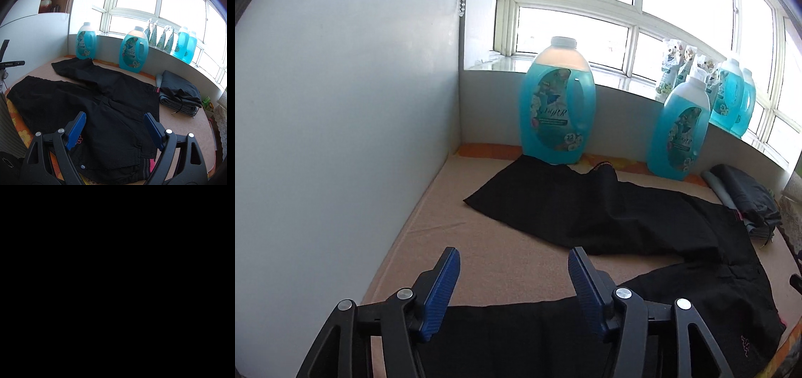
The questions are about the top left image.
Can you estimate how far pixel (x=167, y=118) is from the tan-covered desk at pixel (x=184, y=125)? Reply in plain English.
About 100 millimeters.

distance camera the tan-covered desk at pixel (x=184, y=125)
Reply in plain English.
Close to 251 millimeters.

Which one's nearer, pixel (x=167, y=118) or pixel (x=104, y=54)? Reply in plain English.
It's pixel (x=167, y=118).

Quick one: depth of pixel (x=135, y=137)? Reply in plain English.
It's roughly 192 millimeters from the lens.

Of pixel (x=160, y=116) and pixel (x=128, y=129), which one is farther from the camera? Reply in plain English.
Pixel (x=160, y=116) is the farther one.

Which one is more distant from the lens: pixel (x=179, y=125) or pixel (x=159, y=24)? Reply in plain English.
The more distant is pixel (x=159, y=24).

